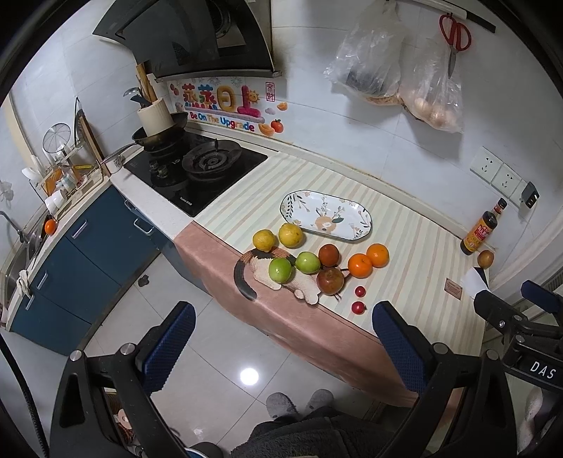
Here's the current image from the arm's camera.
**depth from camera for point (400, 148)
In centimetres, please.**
about 56.5 centimetres

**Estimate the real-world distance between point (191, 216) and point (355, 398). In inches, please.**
about 48.3 inches

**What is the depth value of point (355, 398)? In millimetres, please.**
about 922 millimetres

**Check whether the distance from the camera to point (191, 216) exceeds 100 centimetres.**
no

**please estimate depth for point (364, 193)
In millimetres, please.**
about 716 millimetres

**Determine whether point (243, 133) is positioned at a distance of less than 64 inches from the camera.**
yes

